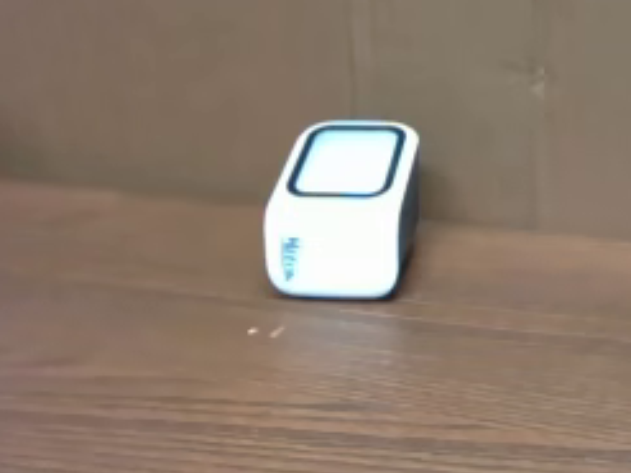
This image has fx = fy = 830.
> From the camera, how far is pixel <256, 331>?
Approximately 53.2 cm.
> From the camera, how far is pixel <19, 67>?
Approximately 82.8 cm.
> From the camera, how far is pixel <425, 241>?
Approximately 62.9 cm.
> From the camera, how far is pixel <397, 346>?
Approximately 49.4 cm.
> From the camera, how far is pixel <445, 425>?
Approximately 41.7 cm.
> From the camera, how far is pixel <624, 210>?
Approximately 58.8 cm.
